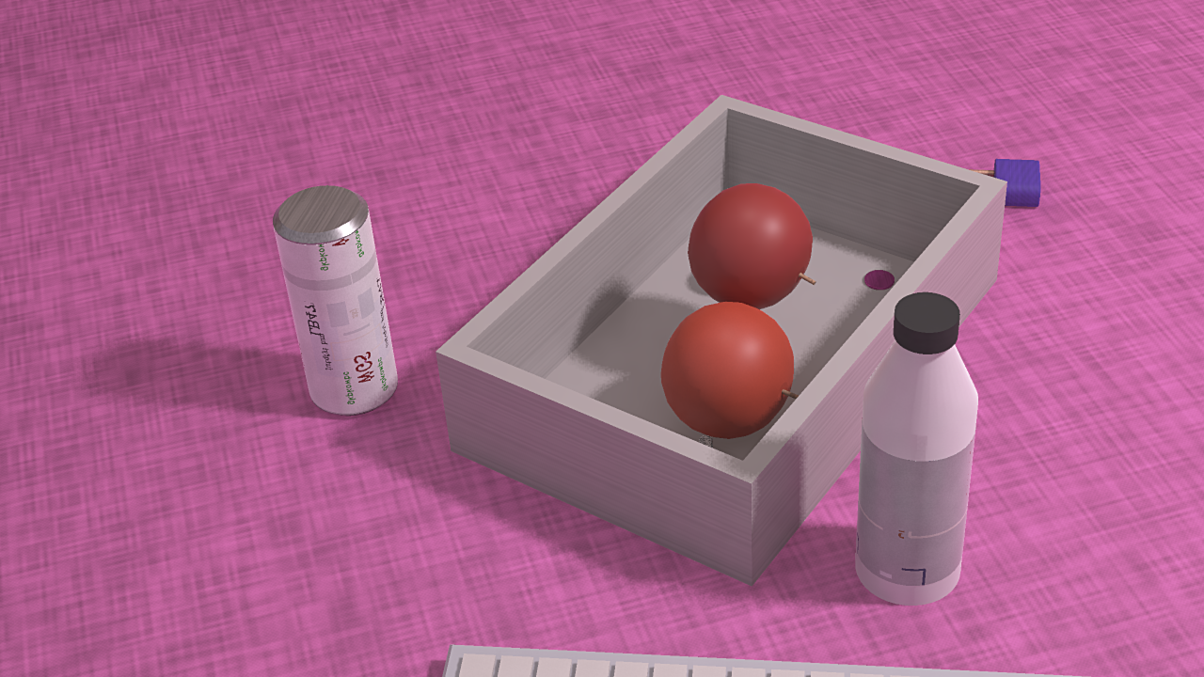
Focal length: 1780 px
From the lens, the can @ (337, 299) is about 98.8 cm away.
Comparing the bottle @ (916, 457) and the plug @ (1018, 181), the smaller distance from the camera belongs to the bottle.
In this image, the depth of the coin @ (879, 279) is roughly 111.1 cm.
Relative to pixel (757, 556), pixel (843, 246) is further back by 22.3 cm.
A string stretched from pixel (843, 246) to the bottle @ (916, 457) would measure 31.9 cm.
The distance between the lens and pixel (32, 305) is 114.9 cm.
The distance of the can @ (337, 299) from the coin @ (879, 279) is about 34.4 cm.
